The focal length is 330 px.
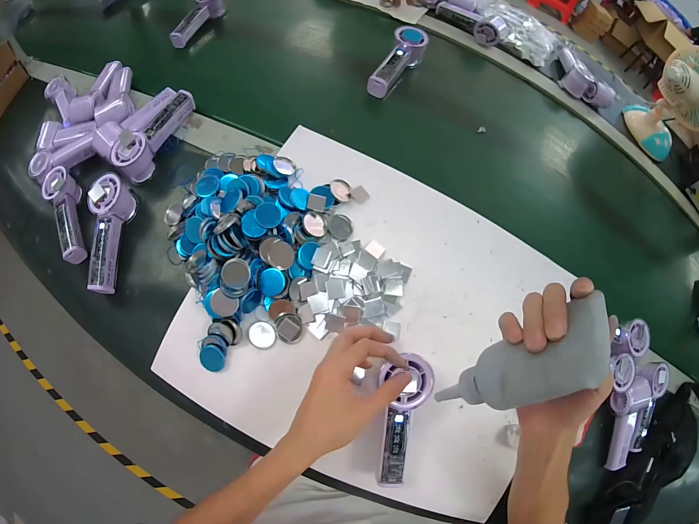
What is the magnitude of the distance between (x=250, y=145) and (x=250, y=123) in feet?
1.730

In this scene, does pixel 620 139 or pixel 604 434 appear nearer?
pixel 604 434

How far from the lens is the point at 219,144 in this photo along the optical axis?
1.361 feet

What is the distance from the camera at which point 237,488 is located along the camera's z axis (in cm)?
24.2

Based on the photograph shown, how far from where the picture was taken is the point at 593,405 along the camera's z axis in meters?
0.175

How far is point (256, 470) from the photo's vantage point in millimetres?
252

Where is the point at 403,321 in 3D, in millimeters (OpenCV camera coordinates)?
(63, 70, 384)

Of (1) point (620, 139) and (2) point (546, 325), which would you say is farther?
(1) point (620, 139)

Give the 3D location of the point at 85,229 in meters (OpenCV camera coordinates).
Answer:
(-0.391, -0.047, 0.377)

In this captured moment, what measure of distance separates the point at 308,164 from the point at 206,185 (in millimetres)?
134

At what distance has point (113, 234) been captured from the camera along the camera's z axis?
0.347 metres

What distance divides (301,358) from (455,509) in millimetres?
282

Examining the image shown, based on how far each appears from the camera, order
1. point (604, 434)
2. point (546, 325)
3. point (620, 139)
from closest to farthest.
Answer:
1. point (546, 325)
2. point (604, 434)
3. point (620, 139)

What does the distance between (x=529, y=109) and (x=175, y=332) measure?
0.672 meters

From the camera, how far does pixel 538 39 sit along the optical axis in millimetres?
520

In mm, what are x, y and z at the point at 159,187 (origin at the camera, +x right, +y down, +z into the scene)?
(-268, -103, 406)

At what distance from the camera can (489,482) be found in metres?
0.336

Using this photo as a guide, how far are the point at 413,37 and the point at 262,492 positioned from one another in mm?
640

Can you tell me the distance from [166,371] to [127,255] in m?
0.162

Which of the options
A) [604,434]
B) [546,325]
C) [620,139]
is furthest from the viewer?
[620,139]

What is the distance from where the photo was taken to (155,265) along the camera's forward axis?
37.3cm

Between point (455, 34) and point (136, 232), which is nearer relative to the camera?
point (136, 232)

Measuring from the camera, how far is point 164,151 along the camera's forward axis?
16.02 inches
